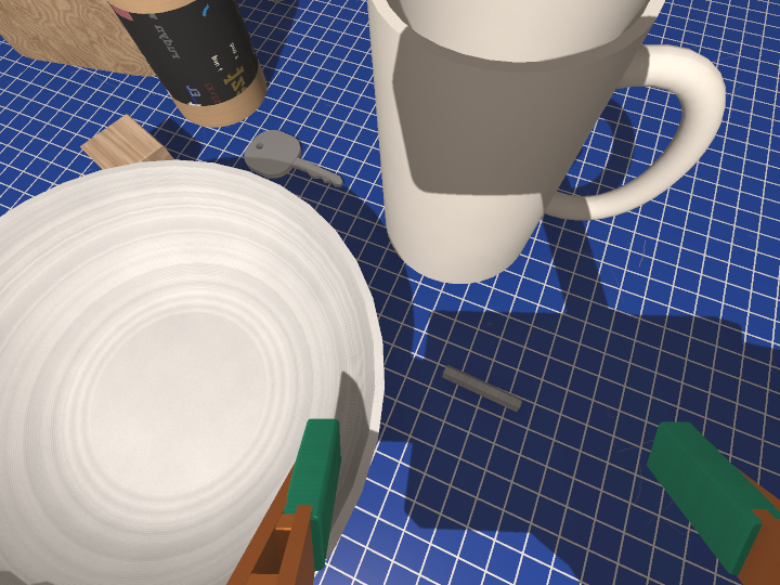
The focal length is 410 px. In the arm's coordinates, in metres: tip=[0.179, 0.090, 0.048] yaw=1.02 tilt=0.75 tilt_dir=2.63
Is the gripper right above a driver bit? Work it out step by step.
Driver bit: at (482, 388)
Spot straight below the gripper: (474, 445)
Offset right in the image ~ 0.004 m
Offset up in the image ~ 0.021 m
Image right, in the arm's axes = (cos(yaw), sin(yaw)) = (cos(1.02), sin(1.02)) = (0.523, 0.852)
Image up, in the arm's axes = (-sin(yaw), cos(yaw)) = (-0.852, 0.523)
Move = offset right * image right + offset up * image up = 0.004 * (0.523, 0.852) + 0.021 * (-0.852, 0.523) = (-0.016, 0.014) m
Target = tip + move = (0.179, 0.090) + (-0.016, 0.014) = (0.163, 0.104) m
Length of the move = sqrt((-0.016)**2 + 0.014**2) = 0.021 m
Lined up (within 0.02 m)? 0.021 >= 0.02, so no
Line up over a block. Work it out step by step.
Block: at (125, 145)
Spot straight below the gripper: (474, 445)
Offset right in the image ~ -0.159 m
Offset up in the image ~ 0.130 m
Image right, in the arm's axes = (cos(yaw), sin(yaw)) = (cos(1.02), sin(1.02)) = (0.523, 0.852)
Image up, in the arm's axes = (-sin(yaw), cos(yaw)) = (-0.852, 0.523)
Move = offset right * image right + offset up * image up = -0.159 * (0.523, 0.852) + 0.130 * (-0.852, 0.523) = (-0.194, -0.067) m
Target = tip + move = (0.179, 0.090) + (-0.194, -0.067) = (-0.015, 0.023) m
Length of the move = sqrt((-0.194)**2 + (-0.067)**2) = 0.205 m
Lined up before the move (within 0.02 m)? 0.205 >= 0.02, so no
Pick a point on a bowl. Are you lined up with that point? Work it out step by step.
Bowl: at (171, 371)
Spot straight below the gripper: (474, 445)
Offset right in the image ~ -0.127 m
Offset up in the image ~ 0.029 m
Image right, in the arm's axes = (cos(yaw), sin(yaw)) = (cos(1.02), sin(1.02)) = (0.523, 0.852)
Image up, in the arm's axes = (-sin(yaw), cos(yaw)) = (-0.852, 0.523)
Move = offset right * image right + offset up * image up = -0.127 * (0.523, 0.852) + 0.029 * (-0.852, 0.523) = (-0.091, -0.093) m
Target = tip + move = (0.179, 0.090) + (-0.091, -0.093) = (0.088, -0.003) m
Length of the move = sqrt((-0.091)**2 + (-0.093)**2) = 0.130 m
Lined up (within 0.02 m)? 0.130 >= 0.02, so no
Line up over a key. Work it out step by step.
Key: at (282, 157)
Spot straight below the gripper: (474, 445)
Offset right in the image ~ -0.091 m
Offset up in the image ~ 0.141 m
Image right, in the arm's axes = (cos(yaw), sin(yaw)) = (cos(1.02), sin(1.02)) = (0.523, 0.852)
Image up, in the arm's axes = (-sin(yaw), cos(yaw)) = (-0.852, 0.523)
Move = offset right * image right + offset up * image up = -0.091 * (0.523, 0.852) + 0.141 * (-0.852, 0.523) = (-0.168, -0.004) m
Target = tip + move = (0.179, 0.090) + (-0.168, -0.004) = (0.011, 0.086) m
Length of the move = sqrt((-0.168)**2 + (-0.004)**2) = 0.168 m
Lined up before the move (within 0.02 m)? 0.168 >= 0.02, so no
